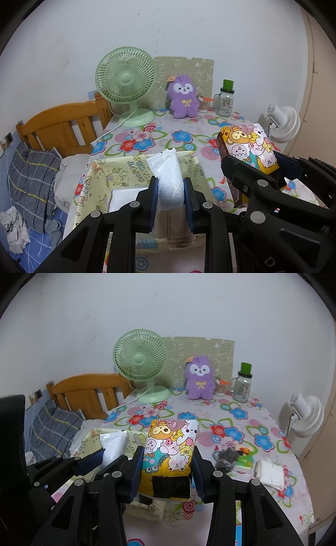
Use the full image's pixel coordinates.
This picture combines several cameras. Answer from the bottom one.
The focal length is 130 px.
<question>Pixel (131, 391) nearer to the lens than the cartoon tissue pack @ (170, 449)? Return JSON.</question>
<answer>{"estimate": false}</answer>
<question>Based on this photo, what's the distance between pixel (158, 391) and the cartoon tissue pack @ (170, 449) in cm? Round it. Return JSON.</question>
<answer>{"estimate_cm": 54}</answer>
<question>Which is nearer to the camera, would you say: pixel (91, 358) or pixel (137, 307)? Return JSON.</question>
<answer>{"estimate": "pixel (137, 307)"}</answer>
<question>I want to know how far pixel (166, 429) is from pixel (97, 383). Give it in cm. Round it. Return JSON.</question>
<answer>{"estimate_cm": 79}</answer>
<question>distance camera pixel (158, 391)
Give it in cm. Round it. Return JSON.</question>
<answer>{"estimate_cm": 62}</answer>
<question>Compute the depth of pixel (139, 374) in camera coordinates. Give it in cm. Round it. Return JSON.</question>
<answer>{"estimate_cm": 47}</answer>
<question>Compare pixel (166, 429) with pixel (97, 383): which one is closer to the camera? Return JSON.</question>
<answer>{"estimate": "pixel (166, 429)"}</answer>
<question>how far pixel (91, 358) from pixel (137, 307)
Give it in cm. Round it. Return JSON.</question>
<answer>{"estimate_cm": 43}</answer>
